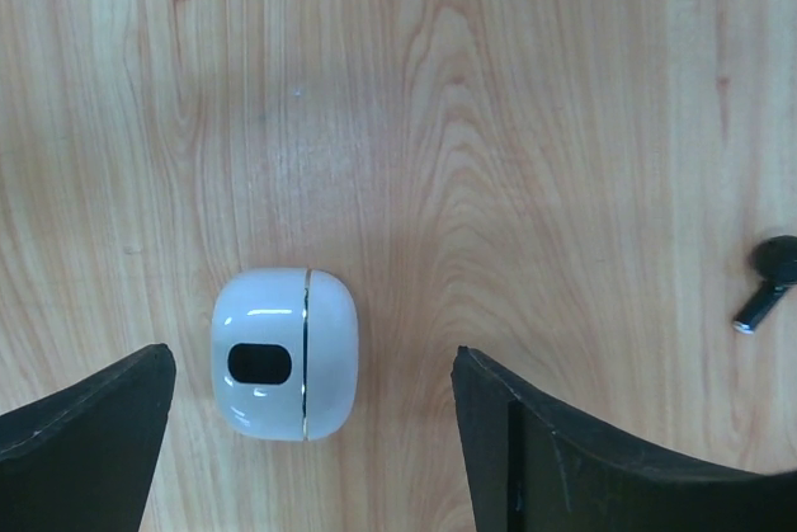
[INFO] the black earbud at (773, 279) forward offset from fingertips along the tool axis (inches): 1.2
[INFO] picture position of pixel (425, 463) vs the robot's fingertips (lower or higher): lower
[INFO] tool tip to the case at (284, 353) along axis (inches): 0.3
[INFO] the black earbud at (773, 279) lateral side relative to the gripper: right
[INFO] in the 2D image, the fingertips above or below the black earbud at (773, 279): below
